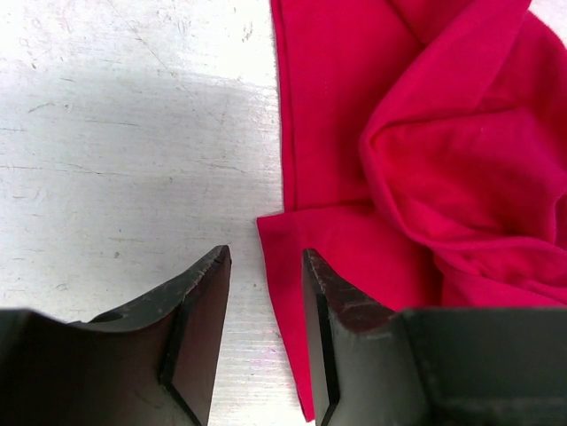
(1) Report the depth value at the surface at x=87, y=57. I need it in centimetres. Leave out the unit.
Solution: 14.2
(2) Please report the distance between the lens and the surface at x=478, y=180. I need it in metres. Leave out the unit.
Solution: 0.155
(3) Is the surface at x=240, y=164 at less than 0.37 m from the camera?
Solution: Yes
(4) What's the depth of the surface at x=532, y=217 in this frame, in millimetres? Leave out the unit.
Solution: 151
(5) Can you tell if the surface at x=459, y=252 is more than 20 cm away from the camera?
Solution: No
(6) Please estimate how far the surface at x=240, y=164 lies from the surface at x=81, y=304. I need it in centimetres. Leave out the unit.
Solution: 10.6
